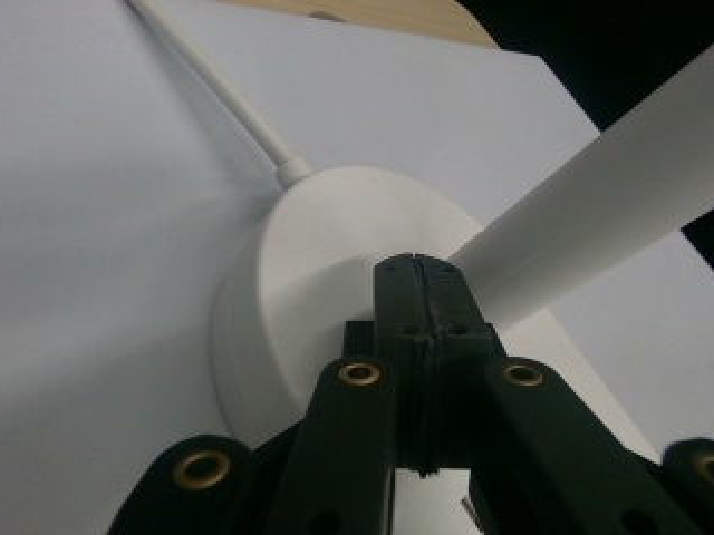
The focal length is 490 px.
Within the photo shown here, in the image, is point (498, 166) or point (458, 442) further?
point (498, 166)

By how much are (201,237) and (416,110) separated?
0.15 m

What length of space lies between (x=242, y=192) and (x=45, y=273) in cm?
6.0

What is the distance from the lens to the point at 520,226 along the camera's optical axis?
0.10m

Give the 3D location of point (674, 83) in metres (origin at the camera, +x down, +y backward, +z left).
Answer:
(-0.030, -0.076, -0.051)

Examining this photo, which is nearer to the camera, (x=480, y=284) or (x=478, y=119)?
(x=480, y=284)

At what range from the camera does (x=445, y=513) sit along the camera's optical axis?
0.08m

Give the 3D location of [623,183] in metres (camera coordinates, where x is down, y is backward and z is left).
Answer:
(-0.014, -0.081, -0.045)

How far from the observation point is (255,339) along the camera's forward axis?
9.8cm

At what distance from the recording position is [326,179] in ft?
0.42

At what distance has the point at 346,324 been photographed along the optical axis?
10.1 cm

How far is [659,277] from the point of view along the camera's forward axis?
323 millimetres

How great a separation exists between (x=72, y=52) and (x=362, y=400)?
0.14 metres

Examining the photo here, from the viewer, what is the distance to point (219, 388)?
11.0 cm

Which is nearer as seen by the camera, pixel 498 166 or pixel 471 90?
pixel 498 166

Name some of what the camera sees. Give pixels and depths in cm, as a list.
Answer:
- tube [663, 166]: 7.6 cm

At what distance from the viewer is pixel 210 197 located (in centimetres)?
14.3

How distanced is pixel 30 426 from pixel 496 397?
8.5 centimetres
